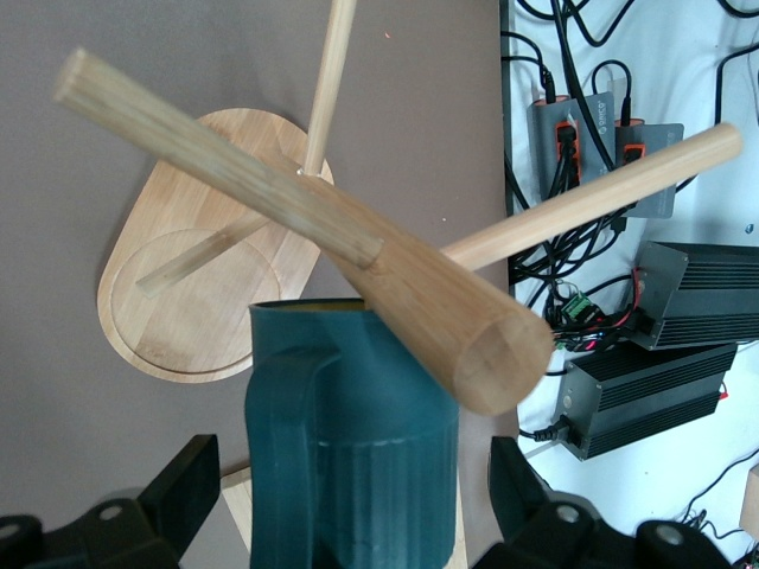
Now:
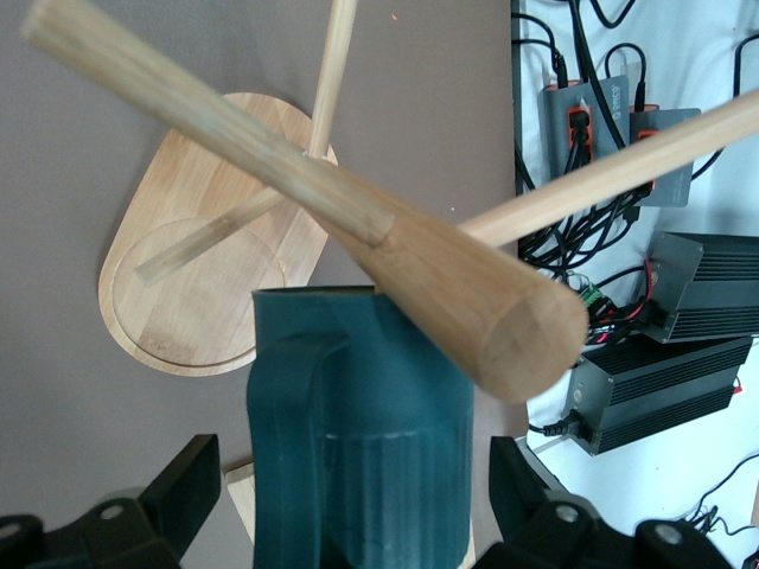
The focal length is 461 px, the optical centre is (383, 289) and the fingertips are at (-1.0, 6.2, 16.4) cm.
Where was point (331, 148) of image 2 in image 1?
[326, 163]
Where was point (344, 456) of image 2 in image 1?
[335, 463]
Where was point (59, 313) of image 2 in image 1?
[59, 321]
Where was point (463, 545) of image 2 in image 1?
[448, 547]
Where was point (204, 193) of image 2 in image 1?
[202, 205]
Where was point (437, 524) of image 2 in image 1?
[423, 527]
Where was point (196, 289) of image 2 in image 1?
[193, 298]
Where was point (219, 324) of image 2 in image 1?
[216, 331]
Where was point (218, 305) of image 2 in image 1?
[215, 313]
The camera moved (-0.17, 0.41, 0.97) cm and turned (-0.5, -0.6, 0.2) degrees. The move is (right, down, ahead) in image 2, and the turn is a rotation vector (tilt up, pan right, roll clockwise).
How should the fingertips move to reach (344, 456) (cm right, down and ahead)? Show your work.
Match in image 1: (335, 463)
Lens distortion: small
Without the rotation = (335, 463) rotated by (0.5, 0.6, -0.2) degrees = (341, 458)
Parallax in x = 341 − 344 = -3 px, too small to triangulate
Estimated depth ≈ 13.2 cm
Right of the camera = (x − centre x) × depth / focal length = (344 − 383) × 13.2 / 461 = -1.1 cm
Down from the camera = (y − centre y) × depth / focal length = (456 − 289) × 13.2 / 461 = 4.8 cm
From the fingertips = (right, down, depth) − fingertips = (-1.1, 4.8, 13.2) − (-1.0, 6.2, 16.4) = (-0.1, -1.4, -3.2) cm
If I closed now, would that point be between the fingertips? maybe
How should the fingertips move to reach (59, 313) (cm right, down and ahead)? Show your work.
Match in image 1: (59, 321)
Lens distortion: small
Without the rotation = (59, 321) rotated by (0.5, 0.6, -0.2) degrees = (66, 318)
Parallax in x = 66 − 59 = 7 px, too small to triangulate
Estimated depth ≈ 31.6 cm
Right of the camera ≈ -22.4 cm
Down from the camera ≈ 1.7 cm
From the fingertips = (right, down, depth) − fingertips = (-22.4, 1.7, 31.6) − (-1.0, 6.2, 16.4) = (-21.4, -4.5, 15.2) cm
If I closed now, would that point be between the fingertips? no
